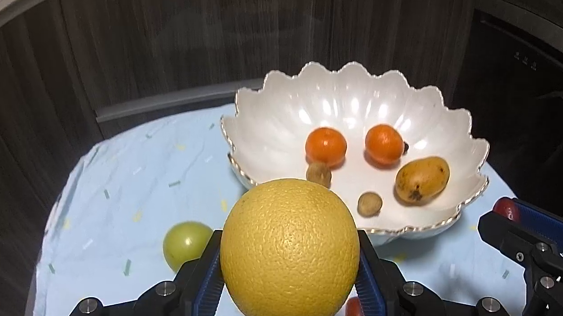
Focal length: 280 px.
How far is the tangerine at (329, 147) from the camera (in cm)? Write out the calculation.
Physical size ≈ 4.4 cm
Endpoints: (306, 140), (345, 152)
Size in pixels = √((345 − 306)² + (152 − 140)²) = 41 px
Depth = focal length × physical size ÷ size in pixels = 280 × 4.4 ÷ 41 = 30.0 cm
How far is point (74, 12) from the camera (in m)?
0.383
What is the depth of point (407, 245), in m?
0.237
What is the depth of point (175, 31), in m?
0.490
